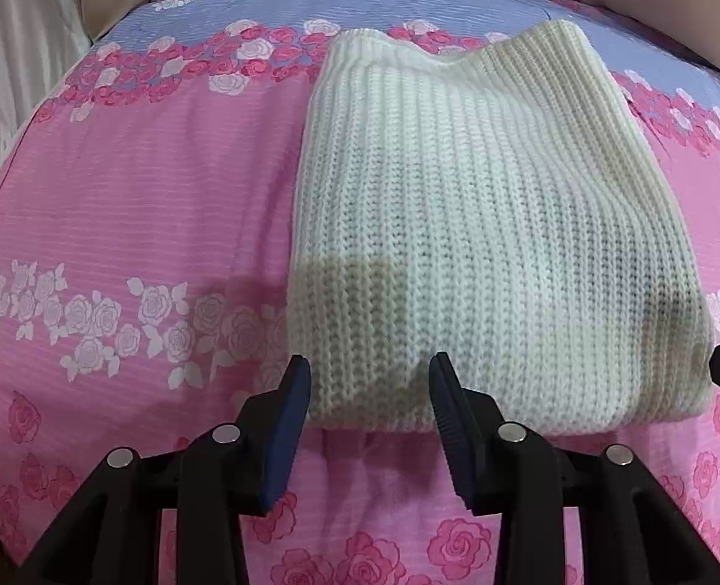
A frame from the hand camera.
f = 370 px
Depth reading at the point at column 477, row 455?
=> Around 0.074 meters.
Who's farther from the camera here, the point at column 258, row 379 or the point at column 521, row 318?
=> The point at column 258, row 379.
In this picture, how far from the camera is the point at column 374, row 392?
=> Around 0.135 meters.
